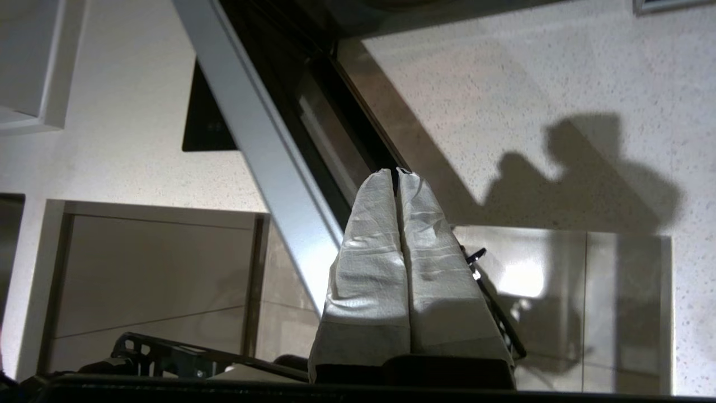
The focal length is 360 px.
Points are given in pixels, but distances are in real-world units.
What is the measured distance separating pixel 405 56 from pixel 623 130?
0.268 metres

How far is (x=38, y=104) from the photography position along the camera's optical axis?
849 millimetres

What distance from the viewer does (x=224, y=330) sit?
143.3 cm

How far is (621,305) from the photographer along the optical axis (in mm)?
356

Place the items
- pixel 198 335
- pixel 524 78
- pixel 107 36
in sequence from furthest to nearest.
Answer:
pixel 198 335 > pixel 107 36 > pixel 524 78

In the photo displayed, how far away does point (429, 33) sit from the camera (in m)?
0.471

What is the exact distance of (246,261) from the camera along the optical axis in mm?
1547

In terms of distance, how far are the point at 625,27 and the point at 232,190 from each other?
55.9 cm

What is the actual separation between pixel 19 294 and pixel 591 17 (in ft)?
4.156

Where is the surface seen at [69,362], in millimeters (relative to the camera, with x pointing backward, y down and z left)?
(-937, 418, 757)

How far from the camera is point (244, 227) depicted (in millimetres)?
1521

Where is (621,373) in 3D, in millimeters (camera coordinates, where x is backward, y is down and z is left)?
(-356, 169, -261)

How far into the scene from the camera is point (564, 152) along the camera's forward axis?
0.387m

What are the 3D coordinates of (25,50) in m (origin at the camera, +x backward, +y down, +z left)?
(-0.833, -0.354, 0.774)

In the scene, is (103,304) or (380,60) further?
(103,304)

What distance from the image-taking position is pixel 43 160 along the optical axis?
89.6 cm

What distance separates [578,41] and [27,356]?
126.4 cm

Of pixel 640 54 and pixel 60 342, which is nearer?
pixel 640 54

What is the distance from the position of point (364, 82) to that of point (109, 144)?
1.993 ft

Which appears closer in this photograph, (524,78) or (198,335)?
(524,78)

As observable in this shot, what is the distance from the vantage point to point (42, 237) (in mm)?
894

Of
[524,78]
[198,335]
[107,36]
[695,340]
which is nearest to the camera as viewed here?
[695,340]

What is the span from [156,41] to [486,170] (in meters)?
0.717
